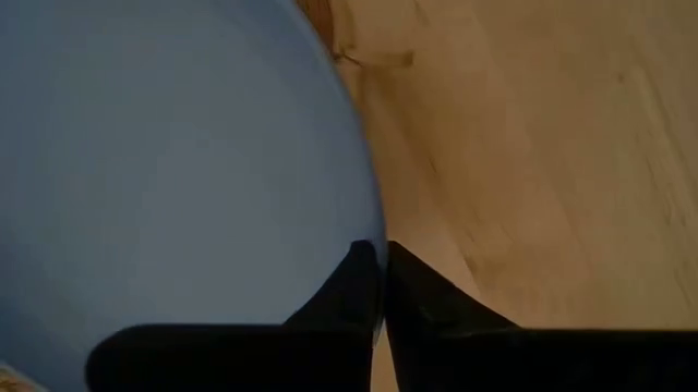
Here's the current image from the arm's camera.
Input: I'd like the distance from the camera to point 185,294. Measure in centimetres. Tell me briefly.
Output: The z-distance from the camera to point 185,294 is 16.0cm.
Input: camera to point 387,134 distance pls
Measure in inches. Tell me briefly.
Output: From the viewpoint of this photo, point 387,134 is 6.1in away.
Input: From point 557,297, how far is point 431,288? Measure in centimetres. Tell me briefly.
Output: The distance from point 557,297 to point 431,288 is 12.6cm.
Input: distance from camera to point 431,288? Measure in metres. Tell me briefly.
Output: From the lens, point 431,288 is about 0.074m away.
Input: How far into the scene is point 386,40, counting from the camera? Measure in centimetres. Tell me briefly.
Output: From the viewpoint of this photo, point 386,40 is 14.7cm away.
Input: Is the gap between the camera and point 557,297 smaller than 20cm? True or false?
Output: True
